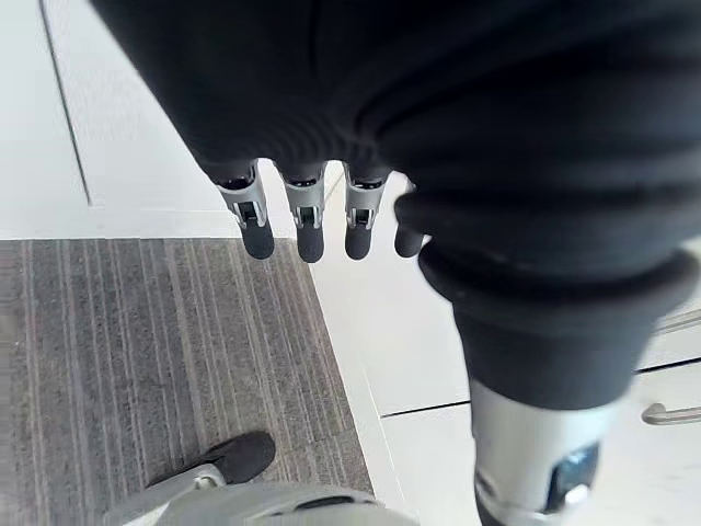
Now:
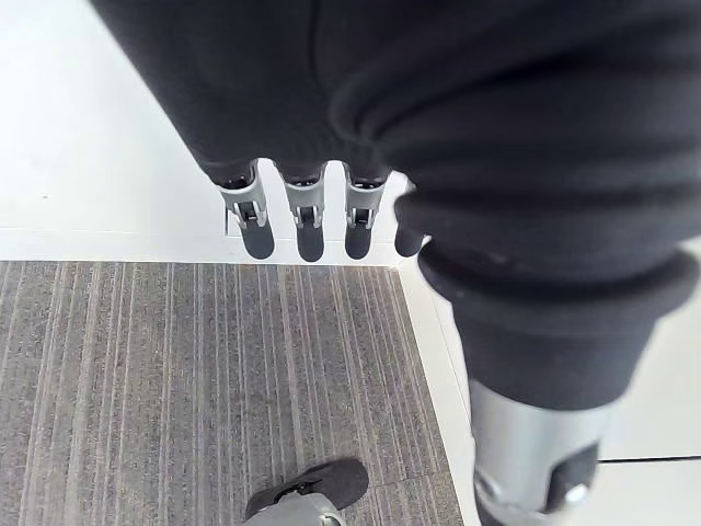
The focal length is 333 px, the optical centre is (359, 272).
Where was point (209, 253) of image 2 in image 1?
[76, 228]
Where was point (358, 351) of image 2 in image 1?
[262, 325]
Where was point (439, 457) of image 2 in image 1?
[345, 417]
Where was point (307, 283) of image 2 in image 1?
[201, 257]
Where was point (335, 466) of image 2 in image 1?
[240, 440]
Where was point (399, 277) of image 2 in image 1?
hidden
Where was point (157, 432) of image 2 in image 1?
[26, 431]
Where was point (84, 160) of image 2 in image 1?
out of view
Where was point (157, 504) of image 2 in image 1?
[35, 506]
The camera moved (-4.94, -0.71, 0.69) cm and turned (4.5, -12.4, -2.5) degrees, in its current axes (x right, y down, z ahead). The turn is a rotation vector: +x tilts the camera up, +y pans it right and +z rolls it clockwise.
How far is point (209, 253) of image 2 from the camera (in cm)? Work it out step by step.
Match in image 1: (76, 228)
Lens distortion: small
Corrected for the turn = (76, 228) rotated by (-4.5, 12.4, 2.5) degrees = (185, 250)
Parallax in x = 185 - 209 = -24 px
Pixels from centre = 185 - 359 = -174 px
Depth = (focal length * move right - pixels from centre * move ahead) / parallax = (333 * (-4.94) - (-174) * 0.69) / (-24) = (-1645.02 - (-120.06)) / (-24) = -1524.96 / (-24) = 63.5 cm
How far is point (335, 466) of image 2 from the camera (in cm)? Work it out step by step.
Match in image 1: (240, 440)
Lens distortion: small
Corrected for the turn = (240, 440) rotated by (-4.5, 12.4, 2.5) degrees = (306, 460)
Parallax in x = 306 - 335 = -29 px
Pixels from centre = 306 - 359 = -53 px
Depth = (focal length * move right - pixels from centre * move ahead) / parallax = (333 * (-4.94) - (-53) * 0.69) / (-29) = (-1645.02 - (-36.57)) / (-29) = -1608.45 / (-29) = 55.5 cm
